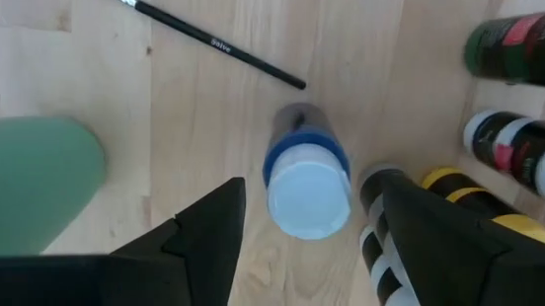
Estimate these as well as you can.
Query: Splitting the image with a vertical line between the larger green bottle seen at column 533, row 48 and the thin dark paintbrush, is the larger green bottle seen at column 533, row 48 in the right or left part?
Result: right
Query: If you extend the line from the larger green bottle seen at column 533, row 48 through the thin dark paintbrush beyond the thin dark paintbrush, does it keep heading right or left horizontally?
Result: left
